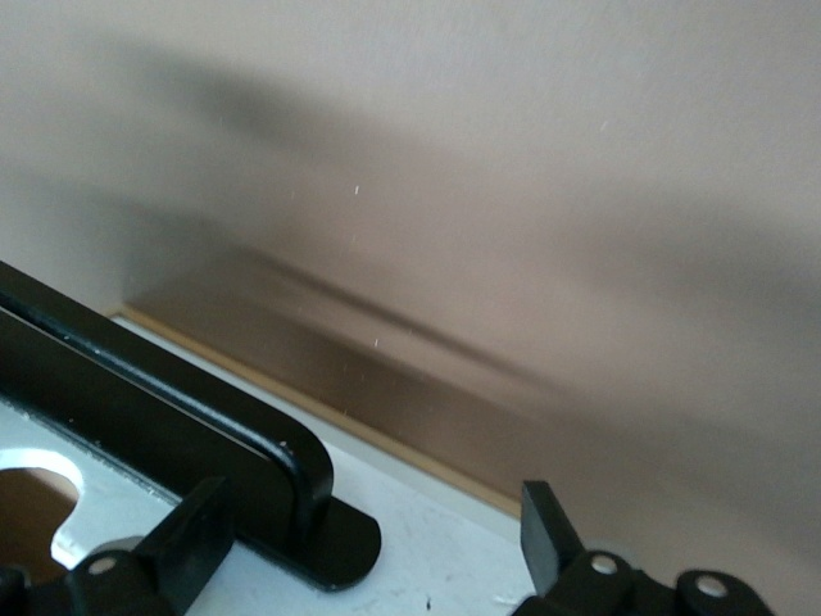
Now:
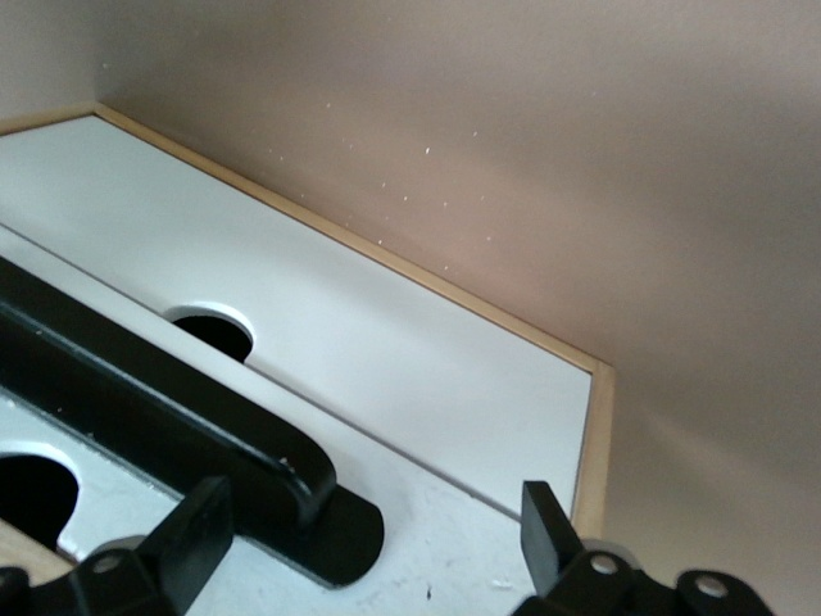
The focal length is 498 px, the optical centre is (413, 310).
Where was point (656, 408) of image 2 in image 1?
hidden
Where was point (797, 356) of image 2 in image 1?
[693, 504]
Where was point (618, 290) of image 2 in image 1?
[540, 451]
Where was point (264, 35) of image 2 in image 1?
[252, 262]
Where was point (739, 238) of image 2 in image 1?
[622, 409]
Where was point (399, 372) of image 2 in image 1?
hidden
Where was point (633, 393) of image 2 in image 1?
hidden
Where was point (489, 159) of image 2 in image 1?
[424, 351]
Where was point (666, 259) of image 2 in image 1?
[571, 426]
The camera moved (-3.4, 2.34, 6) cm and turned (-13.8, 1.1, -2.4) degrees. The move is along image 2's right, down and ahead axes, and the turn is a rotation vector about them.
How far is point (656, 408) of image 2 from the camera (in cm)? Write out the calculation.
In image 1: hidden, so can't triangulate
Depth ≈ 26.6 cm
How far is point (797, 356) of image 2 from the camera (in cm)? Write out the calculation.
In image 1: (693, 504)
Lens distortion: small
With the camera's turn undone = (693, 504) rotated by (13.8, -1.1, 2.4) degrees = (658, 385)
Parallax in x = 658 − 797 = -139 px
Pixels from centre = 658 − 413 = 245 px
Depth = (focal length × move right − pixels from centre × move ahead) ÷ parallax = (498 × (-3.4) − 245 × 6) ÷ (-139) = (-1693.2 − 1470) ÷ (-139) = -3163.2 ÷ (-139) = 22.8 cm
